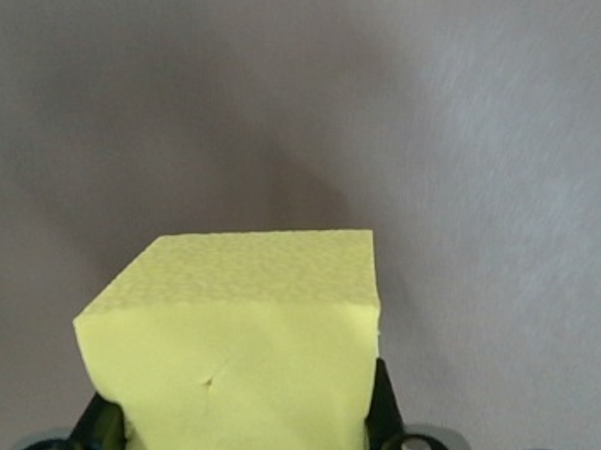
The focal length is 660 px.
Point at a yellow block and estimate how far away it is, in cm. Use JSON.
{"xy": [232, 343], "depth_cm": 12.6}
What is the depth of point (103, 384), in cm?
13.0
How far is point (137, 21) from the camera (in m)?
0.21
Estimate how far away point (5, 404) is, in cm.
23.3
